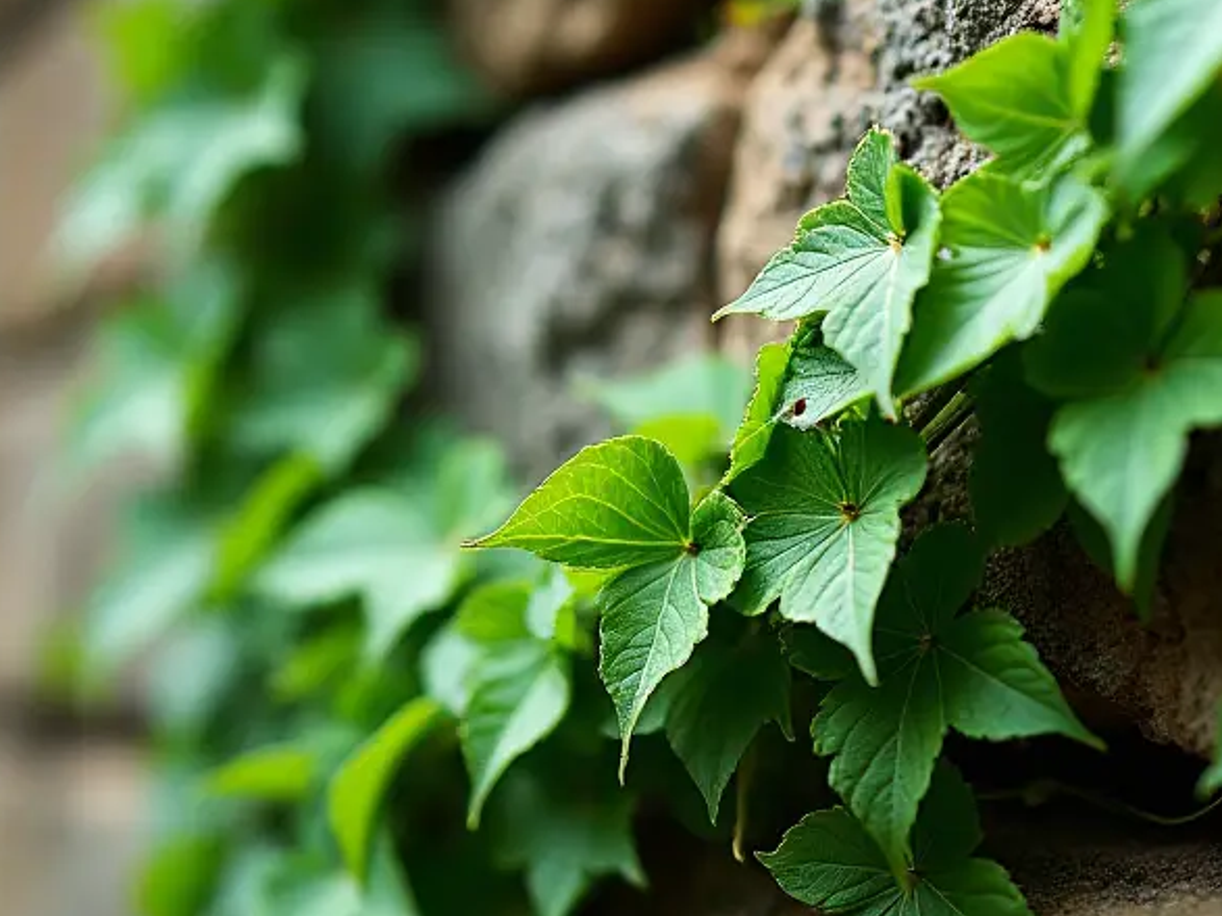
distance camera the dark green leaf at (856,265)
654 mm.

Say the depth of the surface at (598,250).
882 mm.

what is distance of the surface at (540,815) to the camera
784 mm.

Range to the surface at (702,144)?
855 mm.

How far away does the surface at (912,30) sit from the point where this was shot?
740 mm.

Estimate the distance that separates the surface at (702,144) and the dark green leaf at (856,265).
214 mm.

